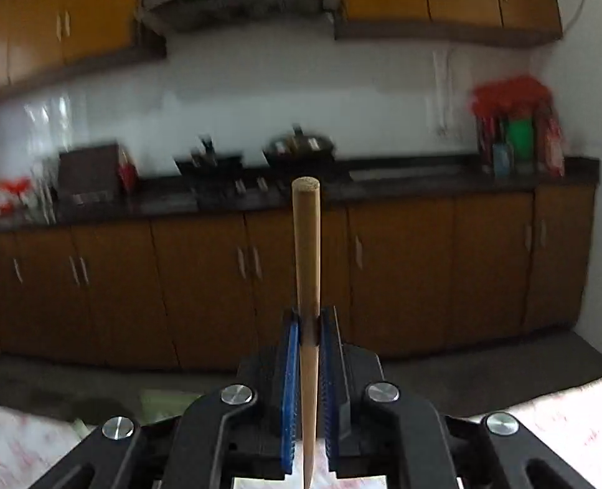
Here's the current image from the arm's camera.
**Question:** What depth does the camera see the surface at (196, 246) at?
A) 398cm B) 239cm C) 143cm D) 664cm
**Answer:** C

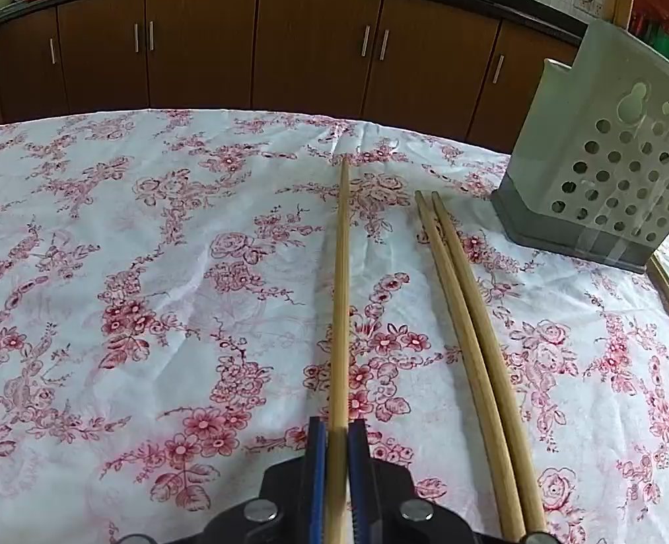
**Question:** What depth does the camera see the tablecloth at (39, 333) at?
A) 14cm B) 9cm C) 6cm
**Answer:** A

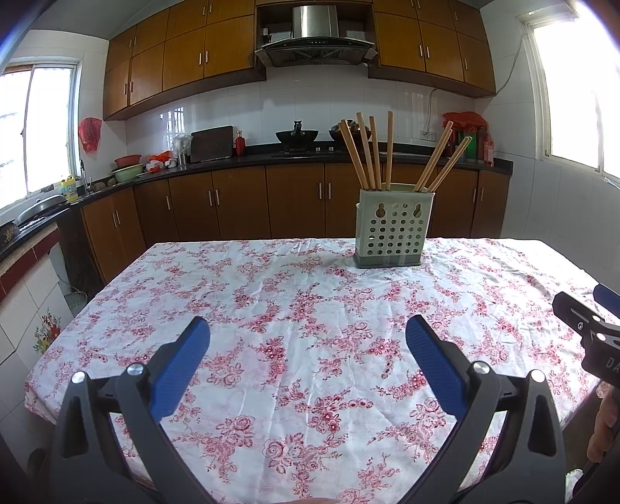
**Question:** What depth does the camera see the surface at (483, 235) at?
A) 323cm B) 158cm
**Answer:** B

